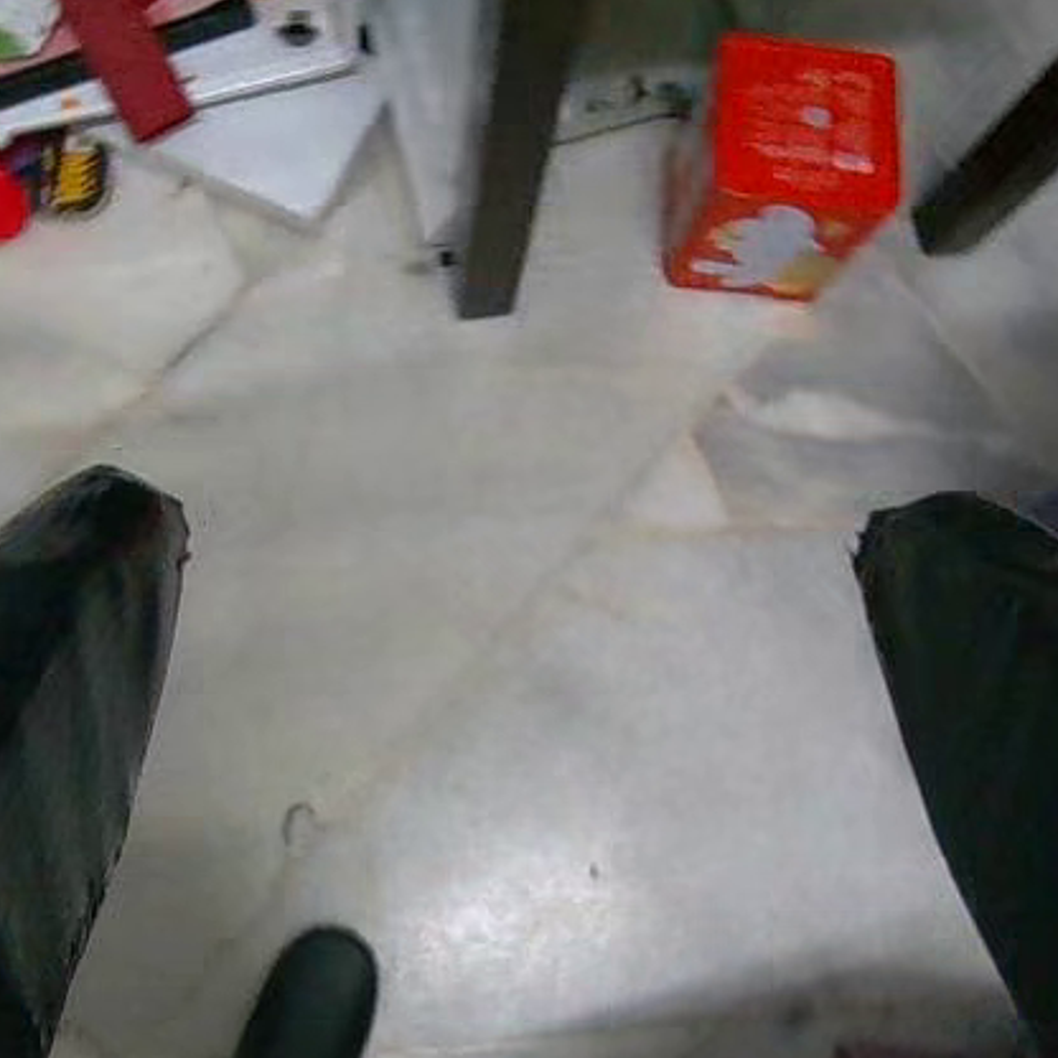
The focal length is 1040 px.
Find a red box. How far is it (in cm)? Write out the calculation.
Pixel: (784, 174)
Endpoints: (772, 294), (797, 41)
Size in the image = √((797 - 772)² + (294 - 41)²) = 254 px
Real size ≈ 16.6 cm
Depth = focal length × real size / size in the image = 1040 × 16.6 / 254 = 68.0 cm
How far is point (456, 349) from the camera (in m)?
0.713
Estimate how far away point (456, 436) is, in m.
0.699
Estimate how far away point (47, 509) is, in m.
0.086
